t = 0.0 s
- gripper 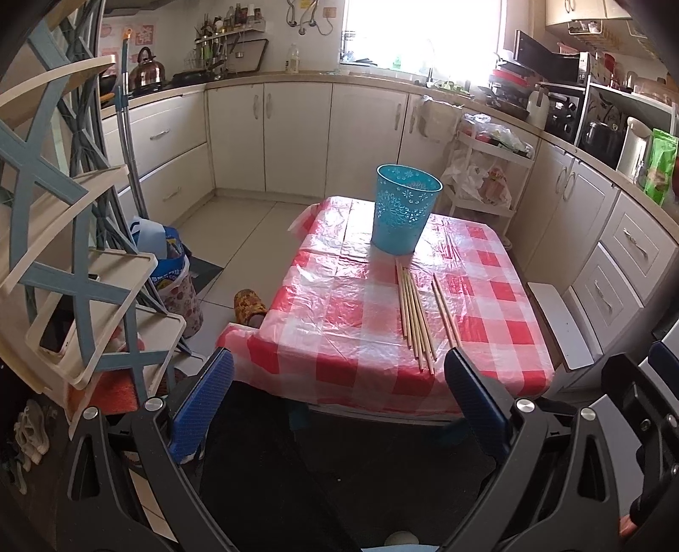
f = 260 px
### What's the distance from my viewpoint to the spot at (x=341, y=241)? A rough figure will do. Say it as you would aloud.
Twenty-two inches

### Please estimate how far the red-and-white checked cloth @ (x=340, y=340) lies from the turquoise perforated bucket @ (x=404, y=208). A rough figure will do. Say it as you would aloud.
Ten inches

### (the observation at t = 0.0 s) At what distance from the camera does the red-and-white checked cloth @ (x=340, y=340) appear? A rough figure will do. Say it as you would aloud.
Fourteen inches

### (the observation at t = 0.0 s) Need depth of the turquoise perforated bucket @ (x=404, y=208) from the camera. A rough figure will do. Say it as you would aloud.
Eighteen inches

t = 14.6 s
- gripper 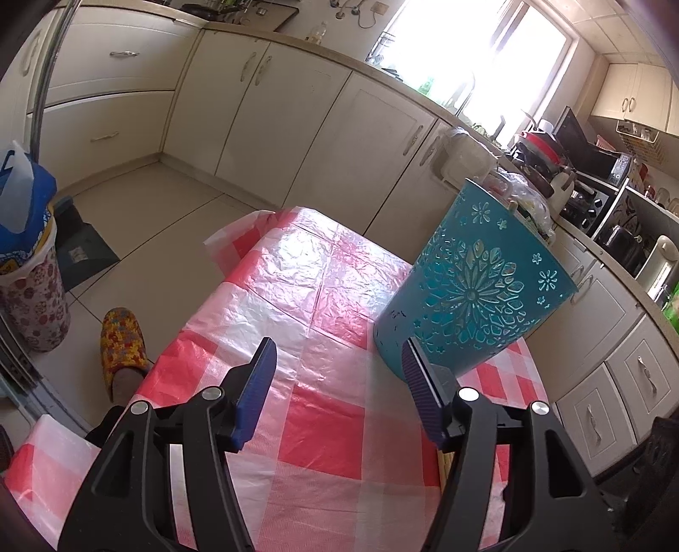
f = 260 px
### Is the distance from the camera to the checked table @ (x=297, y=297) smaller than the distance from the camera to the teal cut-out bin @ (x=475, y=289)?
No

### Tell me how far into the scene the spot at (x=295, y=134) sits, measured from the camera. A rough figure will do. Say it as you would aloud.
Thirty-seven inches

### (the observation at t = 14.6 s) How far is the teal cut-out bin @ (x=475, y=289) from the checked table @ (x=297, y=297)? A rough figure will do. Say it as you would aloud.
Six inches

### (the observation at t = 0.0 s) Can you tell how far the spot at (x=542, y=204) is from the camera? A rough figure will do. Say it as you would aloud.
Thirty-eight inches

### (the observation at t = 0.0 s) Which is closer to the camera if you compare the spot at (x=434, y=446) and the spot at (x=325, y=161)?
The spot at (x=434, y=446)

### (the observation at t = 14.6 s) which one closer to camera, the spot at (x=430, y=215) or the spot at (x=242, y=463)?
The spot at (x=242, y=463)

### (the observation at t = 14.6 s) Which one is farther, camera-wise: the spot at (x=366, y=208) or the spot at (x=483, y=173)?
The spot at (x=366, y=208)

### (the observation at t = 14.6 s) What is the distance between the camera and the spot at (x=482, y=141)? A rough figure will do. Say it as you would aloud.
Thirty-two inches

